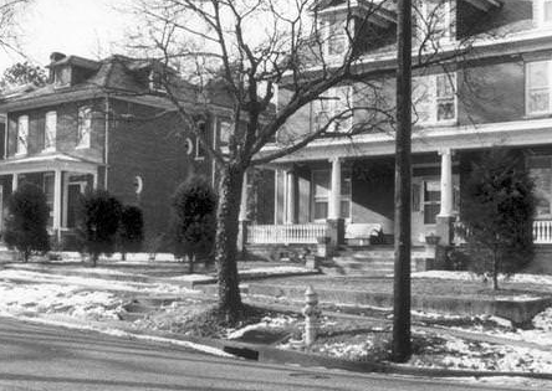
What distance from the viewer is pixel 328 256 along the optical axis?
87.0ft

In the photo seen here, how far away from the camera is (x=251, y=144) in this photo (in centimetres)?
1597

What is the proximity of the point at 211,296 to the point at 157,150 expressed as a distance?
2003cm

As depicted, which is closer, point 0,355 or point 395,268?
point 0,355

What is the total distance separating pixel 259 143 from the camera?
16.1m

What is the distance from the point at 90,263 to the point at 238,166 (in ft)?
37.3

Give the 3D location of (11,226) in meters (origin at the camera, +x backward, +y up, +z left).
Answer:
(-26.71, -0.99, 8.42)

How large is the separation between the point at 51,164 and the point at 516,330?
76.1ft

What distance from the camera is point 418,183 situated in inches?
1159

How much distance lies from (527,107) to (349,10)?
1267 cm

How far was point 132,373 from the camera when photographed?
937 cm

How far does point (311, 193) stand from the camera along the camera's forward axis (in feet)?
103

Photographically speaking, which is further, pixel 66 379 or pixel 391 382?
pixel 391 382

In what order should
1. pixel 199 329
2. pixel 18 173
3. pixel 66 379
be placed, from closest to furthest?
pixel 66 379 → pixel 199 329 → pixel 18 173

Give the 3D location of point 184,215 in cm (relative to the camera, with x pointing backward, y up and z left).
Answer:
(-2356, -55, 253)

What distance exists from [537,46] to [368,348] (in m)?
15.6

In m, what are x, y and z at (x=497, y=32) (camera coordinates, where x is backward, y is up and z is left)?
(-26.61, 4.93, -6.68)

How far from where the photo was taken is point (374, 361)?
1340 cm

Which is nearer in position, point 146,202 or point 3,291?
point 3,291

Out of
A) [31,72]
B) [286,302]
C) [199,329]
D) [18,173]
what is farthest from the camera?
[31,72]

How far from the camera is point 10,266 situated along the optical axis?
82.9 ft

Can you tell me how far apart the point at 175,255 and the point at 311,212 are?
8373 mm

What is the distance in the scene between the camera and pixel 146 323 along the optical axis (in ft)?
54.7
